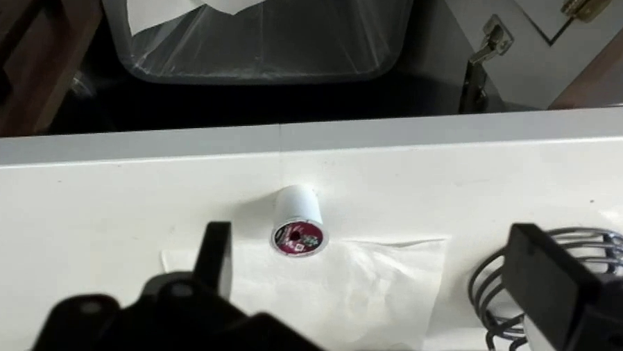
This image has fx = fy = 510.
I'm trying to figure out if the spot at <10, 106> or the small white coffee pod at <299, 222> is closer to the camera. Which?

The small white coffee pod at <299, 222>.

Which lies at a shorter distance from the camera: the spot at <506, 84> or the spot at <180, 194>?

The spot at <180, 194>.

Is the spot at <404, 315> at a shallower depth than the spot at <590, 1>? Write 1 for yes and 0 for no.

0

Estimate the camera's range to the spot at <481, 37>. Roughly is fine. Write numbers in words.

Twenty-two inches.

